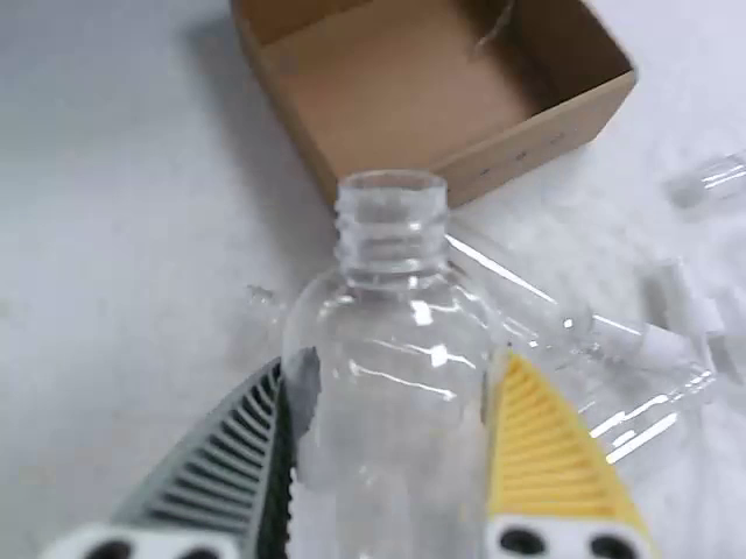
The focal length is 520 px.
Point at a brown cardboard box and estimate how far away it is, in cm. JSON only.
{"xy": [379, 84], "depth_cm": 31.2}
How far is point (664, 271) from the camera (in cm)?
27.5
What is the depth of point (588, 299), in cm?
26.8
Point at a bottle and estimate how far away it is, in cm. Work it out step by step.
Pixel: (394, 323)
Edges: (282, 365), (490, 365)
Apparent size = 490 − 282 = 208 px
Physical size ≈ 5.4 cm
Distance from the camera = focal length × physical size / apparent size = 520 × 5.4 / 208 = 13.5 cm
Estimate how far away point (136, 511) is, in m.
0.10
